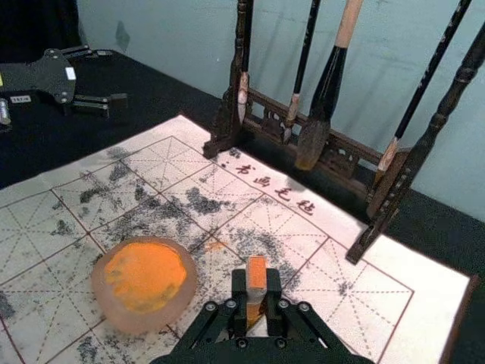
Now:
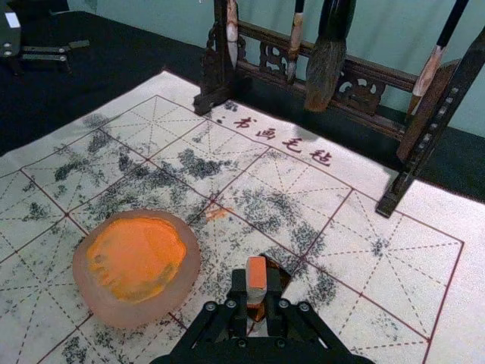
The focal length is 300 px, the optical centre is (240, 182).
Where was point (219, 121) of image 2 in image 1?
[223, 166]
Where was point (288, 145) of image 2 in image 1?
[279, 193]
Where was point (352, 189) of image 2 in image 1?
[328, 237]
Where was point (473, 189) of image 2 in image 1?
[428, 248]
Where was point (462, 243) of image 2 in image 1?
[413, 291]
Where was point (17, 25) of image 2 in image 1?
[73, 77]
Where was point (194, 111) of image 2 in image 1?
[203, 154]
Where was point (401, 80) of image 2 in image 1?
[370, 155]
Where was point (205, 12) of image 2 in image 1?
[221, 69]
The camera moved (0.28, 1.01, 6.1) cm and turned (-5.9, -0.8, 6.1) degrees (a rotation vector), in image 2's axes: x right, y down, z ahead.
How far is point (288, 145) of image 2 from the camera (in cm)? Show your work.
Same point in image 1: (279, 193)
Lens distortion: small
Without the rotation = (279, 193) rotated by (5.9, 0.8, -6.1) degrees = (283, 158)
Shift in y = 158 - 145 = 13 px
Pixels from centre = 158 - 182 = -24 px
Depth = (focal length × move down - pixels from centre × move ahead) / shift = (300 × 1.01 - (-24) × 6.1) / 13 = (303 - (-146.4)) / 13 = 449.4 / 13 = 34.6 cm
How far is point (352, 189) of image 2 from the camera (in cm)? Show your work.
Same point in image 1: (328, 237)
Lens distortion: small
Without the rotation = (328, 237) rotated by (5.9, 0.8, -6.1) degrees = (335, 196)
Shift in x = 335 - 352 = -17 px
Pixels from centre = 335 - 240 = 95 px
Depth = (focal length × move right - pixels from centre × move ahead) / shift = (300 × 0.28 - 95 × 6.1) / (-17) = (84 - 579.5) / (-17) = -495.5 / (-17) = 29.1 cm
